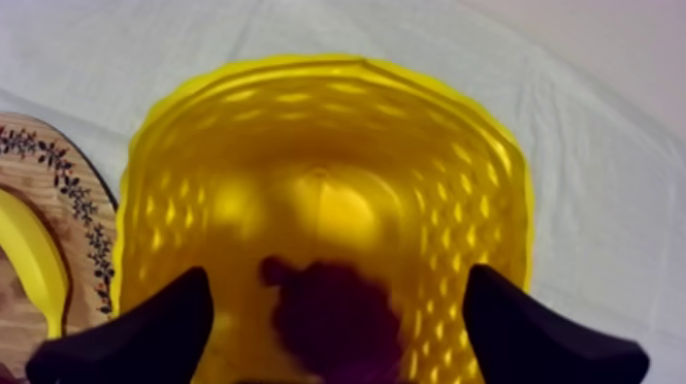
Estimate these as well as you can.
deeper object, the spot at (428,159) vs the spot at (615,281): spot at (615,281)
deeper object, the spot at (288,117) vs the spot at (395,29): spot at (395,29)
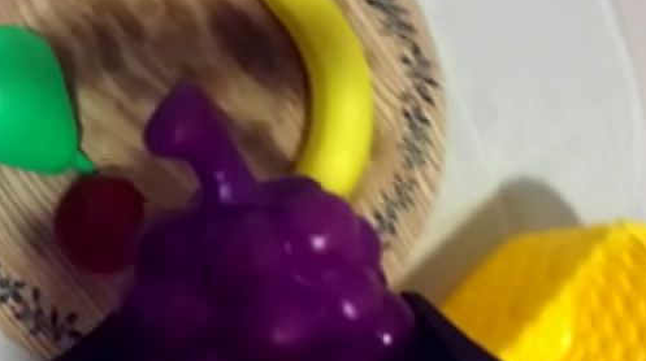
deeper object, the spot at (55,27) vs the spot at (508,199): spot at (508,199)
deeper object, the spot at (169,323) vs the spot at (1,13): spot at (1,13)
